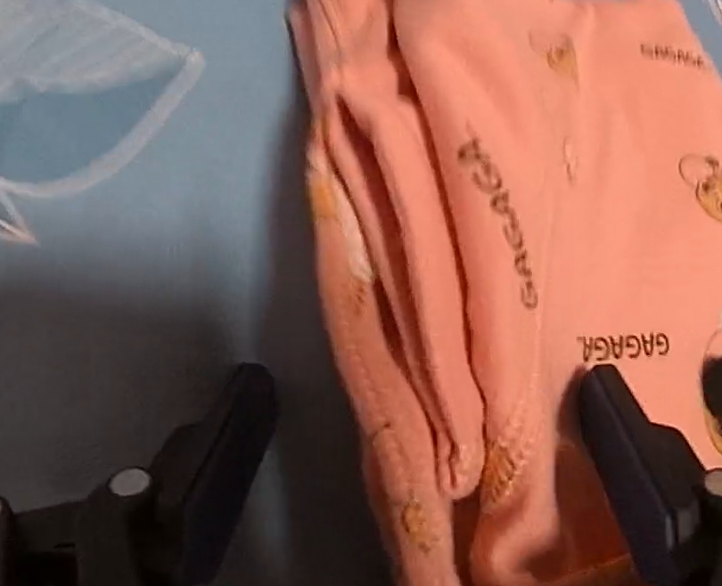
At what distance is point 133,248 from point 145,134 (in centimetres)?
3.0

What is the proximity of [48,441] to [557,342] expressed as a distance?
0.374 ft

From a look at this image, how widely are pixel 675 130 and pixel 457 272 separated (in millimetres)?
111

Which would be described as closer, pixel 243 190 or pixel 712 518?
pixel 712 518

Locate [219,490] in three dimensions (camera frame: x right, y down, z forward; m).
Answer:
(-0.024, 0.033, 0.086)

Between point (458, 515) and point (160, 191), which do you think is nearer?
point (458, 515)

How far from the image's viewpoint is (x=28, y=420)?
10.3cm

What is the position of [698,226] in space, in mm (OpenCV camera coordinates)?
(104, -19, 146)

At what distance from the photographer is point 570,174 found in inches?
5.10

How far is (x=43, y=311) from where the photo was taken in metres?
0.110

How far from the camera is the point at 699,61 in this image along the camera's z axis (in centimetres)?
17.5

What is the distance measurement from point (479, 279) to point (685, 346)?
0.075 metres

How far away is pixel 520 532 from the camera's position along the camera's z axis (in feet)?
0.320

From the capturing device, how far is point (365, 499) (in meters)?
0.125

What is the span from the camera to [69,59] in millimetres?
125

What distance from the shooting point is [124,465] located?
10.8cm

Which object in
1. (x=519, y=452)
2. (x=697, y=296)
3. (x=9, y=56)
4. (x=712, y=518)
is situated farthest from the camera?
(x=697, y=296)
